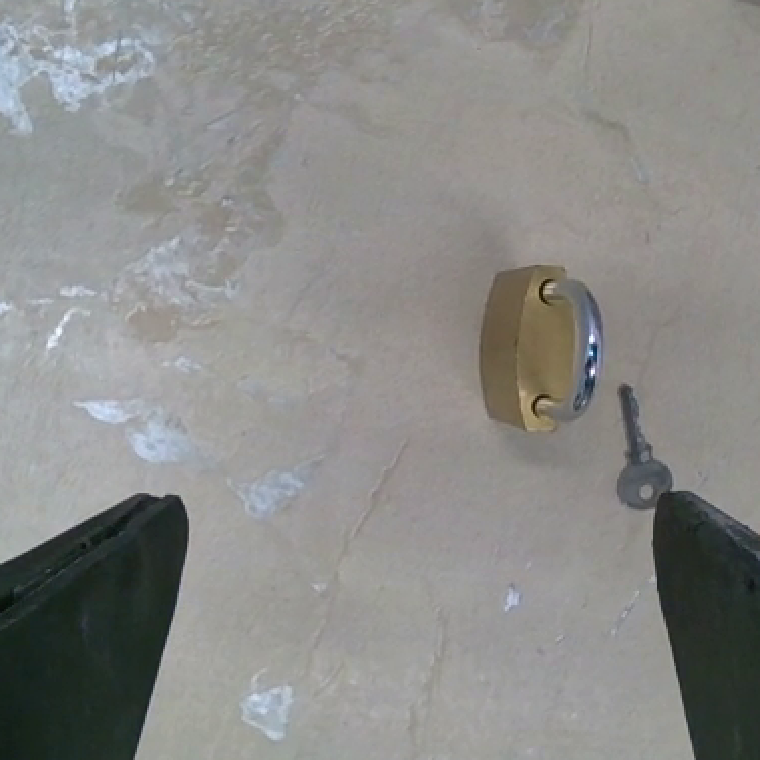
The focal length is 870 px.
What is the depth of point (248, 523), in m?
0.269
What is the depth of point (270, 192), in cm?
26.6
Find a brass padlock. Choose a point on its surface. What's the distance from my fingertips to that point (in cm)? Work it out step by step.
Where the fingertips would meet: pixel (415, 514), depth: about 14.8 cm
Brass padlock: pixel (539, 344), depth: about 24.6 cm
Ahead = object depth - fingertip depth = 24.6 - 14.8 = 9.8 cm
Right of the fingertips: about 3.0 cm
Down from the fingertips: about -3.2 cm
Distance = sqrt(ahead^2 + right^2 + down^2) = sqrt(9.8^2 + 3.0^2 + (-3.2)^2) = 10.7 cm
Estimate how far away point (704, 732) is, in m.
0.119
